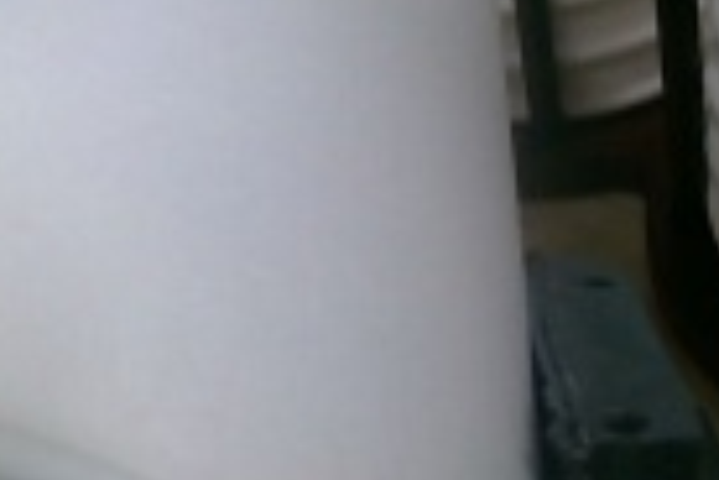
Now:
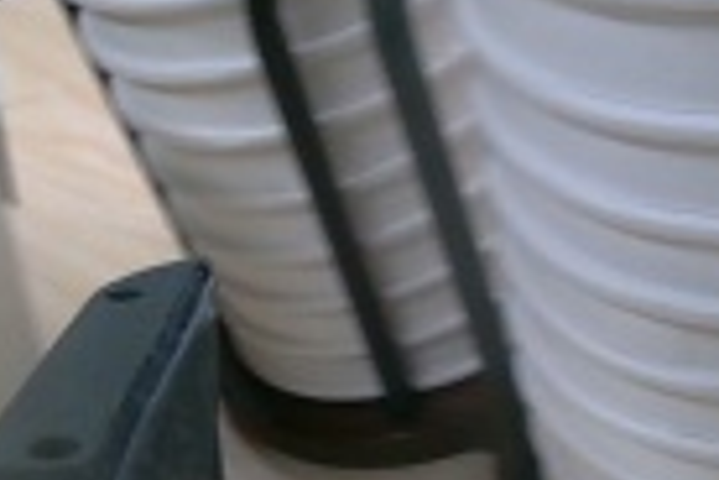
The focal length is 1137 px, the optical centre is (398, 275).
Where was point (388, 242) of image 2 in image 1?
out of view
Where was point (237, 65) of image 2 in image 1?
out of view
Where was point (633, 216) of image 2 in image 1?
out of view
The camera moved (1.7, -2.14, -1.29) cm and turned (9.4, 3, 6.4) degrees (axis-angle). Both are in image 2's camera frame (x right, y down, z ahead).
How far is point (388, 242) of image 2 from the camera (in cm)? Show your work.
In image 1: out of view, so can't triangulate
Depth ≈ 22.0 cm
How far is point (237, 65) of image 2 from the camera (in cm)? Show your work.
In image 1: out of view, so can't triangulate
Depth ≈ 19.5 cm
